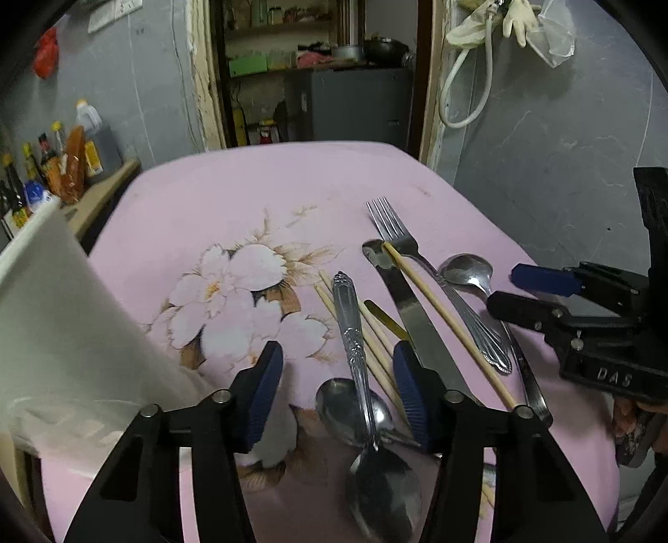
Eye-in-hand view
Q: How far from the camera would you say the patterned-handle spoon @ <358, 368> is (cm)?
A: 14.2 cm
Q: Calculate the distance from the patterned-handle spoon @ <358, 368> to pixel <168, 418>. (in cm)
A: 10.5 cm
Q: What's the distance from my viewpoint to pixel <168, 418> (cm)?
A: 6.3 cm
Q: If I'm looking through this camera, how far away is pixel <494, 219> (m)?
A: 0.735 m
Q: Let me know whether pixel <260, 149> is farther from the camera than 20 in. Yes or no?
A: no
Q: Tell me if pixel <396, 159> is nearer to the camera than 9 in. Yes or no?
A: no
